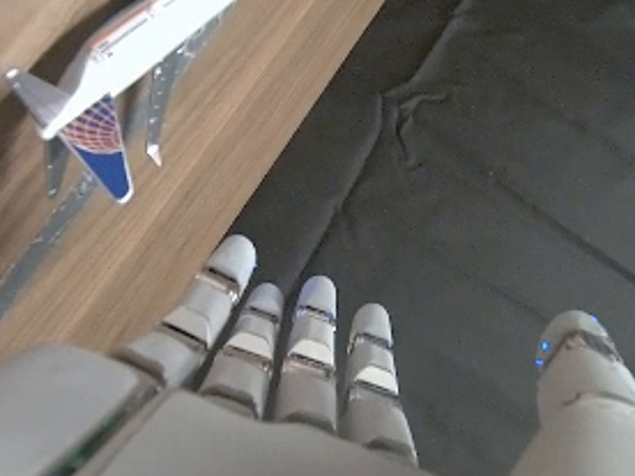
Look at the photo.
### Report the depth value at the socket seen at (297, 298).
can't see any socket

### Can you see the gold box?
nope

